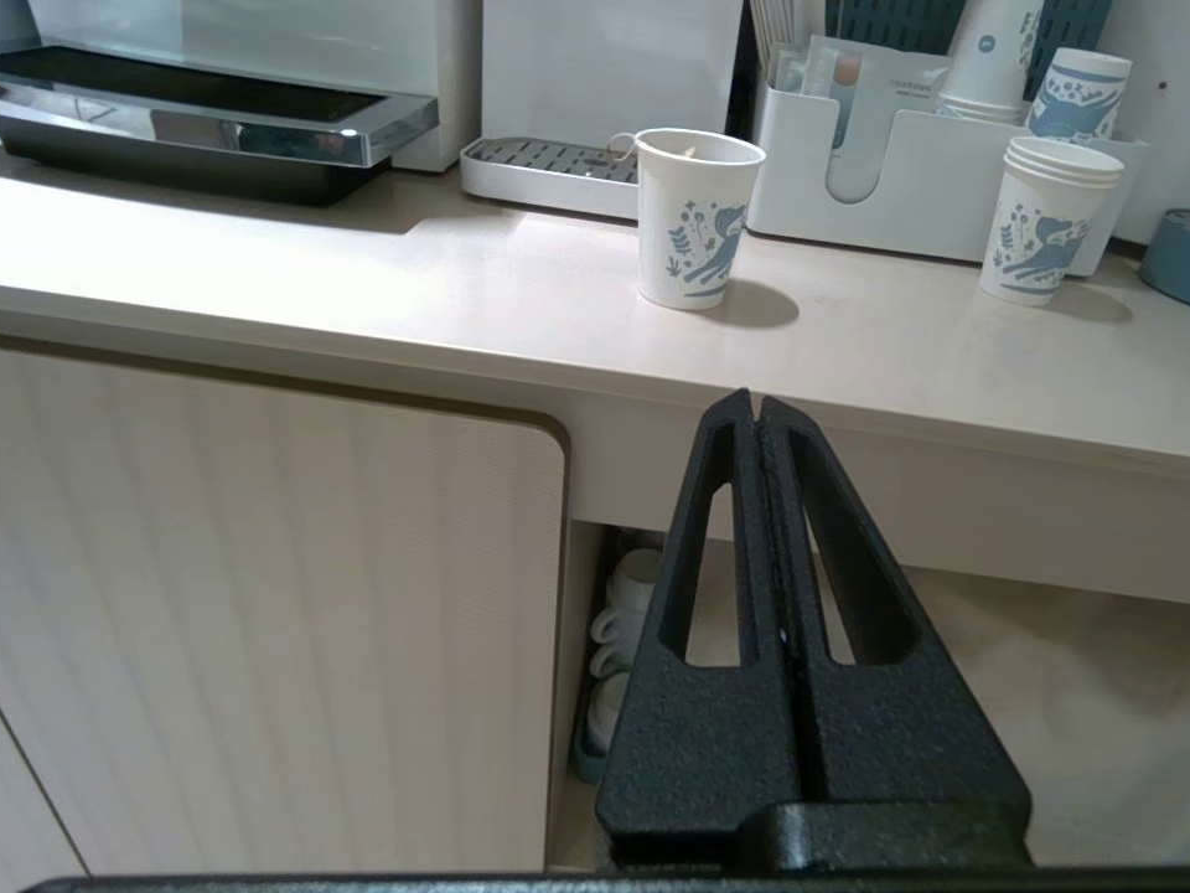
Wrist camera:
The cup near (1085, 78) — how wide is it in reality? 0.054 m.
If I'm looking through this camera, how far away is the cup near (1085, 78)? 0.568 m.
